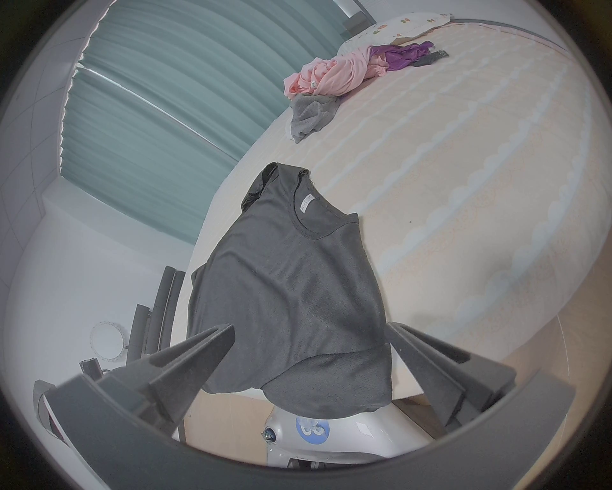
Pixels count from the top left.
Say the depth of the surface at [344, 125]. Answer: 30.0 centimetres
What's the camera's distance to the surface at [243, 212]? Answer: 46.8 centimetres
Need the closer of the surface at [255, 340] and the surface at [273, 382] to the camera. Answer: the surface at [273, 382]
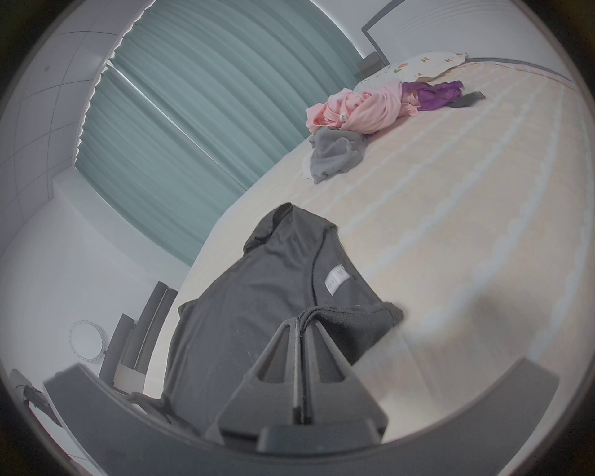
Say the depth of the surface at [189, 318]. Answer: 39.7 centimetres
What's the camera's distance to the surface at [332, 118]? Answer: 32.1 centimetres
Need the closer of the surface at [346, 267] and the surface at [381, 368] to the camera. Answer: the surface at [381, 368]
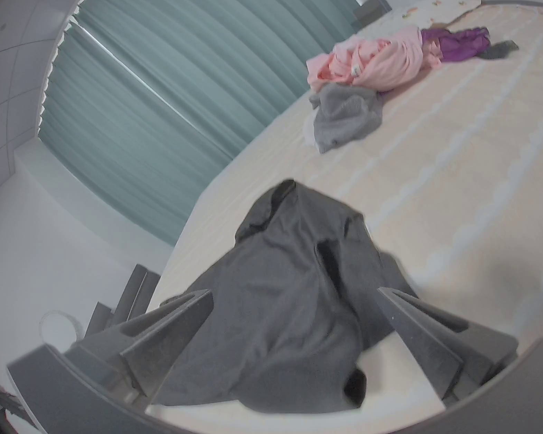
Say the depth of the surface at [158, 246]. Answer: 221.3 centimetres
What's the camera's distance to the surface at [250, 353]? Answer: 18.7 centimetres
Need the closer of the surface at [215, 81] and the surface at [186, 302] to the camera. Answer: the surface at [186, 302]
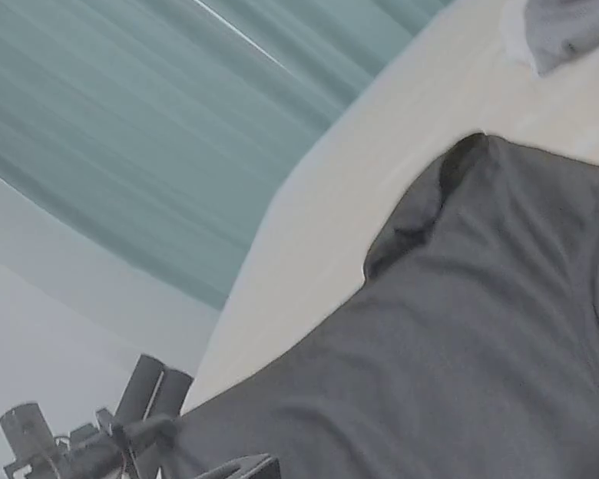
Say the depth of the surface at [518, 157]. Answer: 24.5 centimetres
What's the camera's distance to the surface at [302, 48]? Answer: 152.1 centimetres
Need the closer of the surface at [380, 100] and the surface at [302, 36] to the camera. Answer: the surface at [380, 100]
